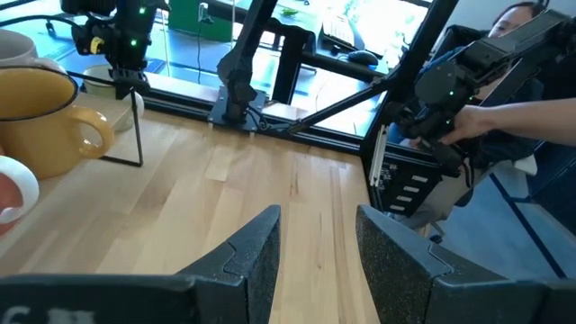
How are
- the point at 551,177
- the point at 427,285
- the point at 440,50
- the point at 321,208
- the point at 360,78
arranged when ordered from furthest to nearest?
the point at 551,177 → the point at 440,50 → the point at 360,78 → the point at 321,208 → the point at 427,285

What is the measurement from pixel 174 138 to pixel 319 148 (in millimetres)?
369

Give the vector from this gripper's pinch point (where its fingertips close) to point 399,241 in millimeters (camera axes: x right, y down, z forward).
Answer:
(18, 1, -35)

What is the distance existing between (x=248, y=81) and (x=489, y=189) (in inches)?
98.74

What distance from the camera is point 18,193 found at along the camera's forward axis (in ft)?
0.90

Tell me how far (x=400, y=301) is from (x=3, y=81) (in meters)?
0.47

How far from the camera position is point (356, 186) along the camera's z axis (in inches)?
28.16

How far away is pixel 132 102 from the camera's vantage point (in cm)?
50.6

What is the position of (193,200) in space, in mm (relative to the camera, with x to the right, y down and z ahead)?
(-191, 69, 569)

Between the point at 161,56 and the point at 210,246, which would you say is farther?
the point at 161,56

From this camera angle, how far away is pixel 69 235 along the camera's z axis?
46.1 centimetres

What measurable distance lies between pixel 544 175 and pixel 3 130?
3.18 meters

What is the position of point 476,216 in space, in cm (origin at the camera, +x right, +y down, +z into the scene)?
(136.4, 37.8, 211.9)

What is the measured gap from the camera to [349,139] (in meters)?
0.82

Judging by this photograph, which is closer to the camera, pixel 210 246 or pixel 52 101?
pixel 52 101

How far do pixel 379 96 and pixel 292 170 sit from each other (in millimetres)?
309

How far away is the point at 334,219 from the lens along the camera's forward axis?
61.9 centimetres

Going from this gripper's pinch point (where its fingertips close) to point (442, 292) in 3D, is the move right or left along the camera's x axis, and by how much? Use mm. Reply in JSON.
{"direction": "right", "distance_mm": 19}

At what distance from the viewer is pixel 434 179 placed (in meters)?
0.83

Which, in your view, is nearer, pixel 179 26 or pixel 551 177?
pixel 551 177

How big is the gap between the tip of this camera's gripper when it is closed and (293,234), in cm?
47.0

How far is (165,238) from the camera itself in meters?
0.50

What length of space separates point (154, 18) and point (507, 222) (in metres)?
2.57

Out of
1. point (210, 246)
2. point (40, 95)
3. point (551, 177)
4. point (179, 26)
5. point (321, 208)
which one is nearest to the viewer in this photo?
point (40, 95)

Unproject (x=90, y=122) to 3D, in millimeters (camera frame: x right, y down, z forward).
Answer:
(-239, -50, 345)

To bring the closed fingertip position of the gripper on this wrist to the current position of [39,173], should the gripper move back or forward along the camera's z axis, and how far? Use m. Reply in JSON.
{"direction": "forward", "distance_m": 0.238}

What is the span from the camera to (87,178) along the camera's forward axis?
54.8 cm
